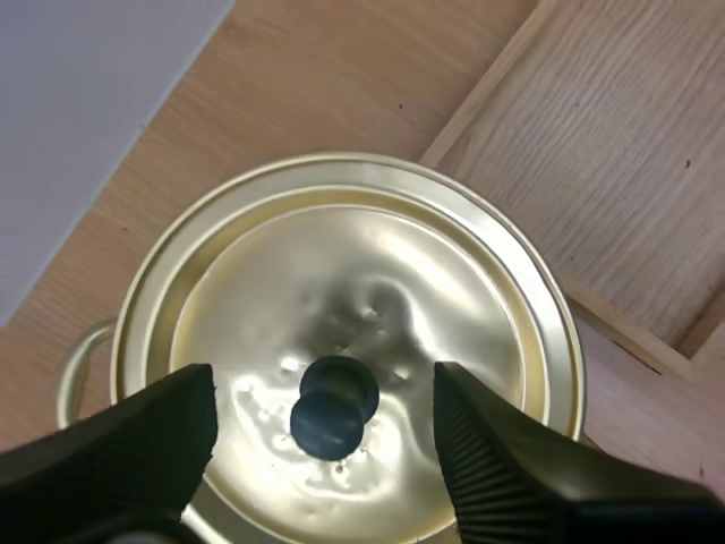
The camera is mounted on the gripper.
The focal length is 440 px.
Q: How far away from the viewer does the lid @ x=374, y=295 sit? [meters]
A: Approx. 0.147 m.
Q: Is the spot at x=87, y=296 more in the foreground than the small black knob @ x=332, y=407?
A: No.
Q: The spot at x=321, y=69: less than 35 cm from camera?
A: Yes.
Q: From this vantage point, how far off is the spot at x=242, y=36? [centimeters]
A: Approx. 24.8 cm.
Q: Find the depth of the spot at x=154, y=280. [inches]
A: Approx. 5.7 in.
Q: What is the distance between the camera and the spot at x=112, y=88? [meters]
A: Approx. 0.255 m.
